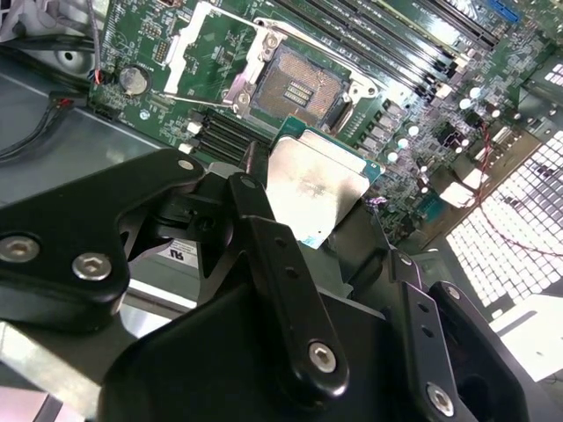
The scene depth at the point at <199, 176> is 103 millimeters.
Comparing how far the point at <206, 342> and the point at <145, 46> are from the camera, the nearer is the point at <206, 342>.
The real-world distance between the point at <206, 342> and the point at <376, 238> is approximately 83 millimeters.
The range from the camera to the point at <250, 199> is 103 millimeters.
The camera's distance to the point at <544, 21> comes out to 202 millimeters.
The camera is separated from the point at <376, 238> by 129 millimeters.
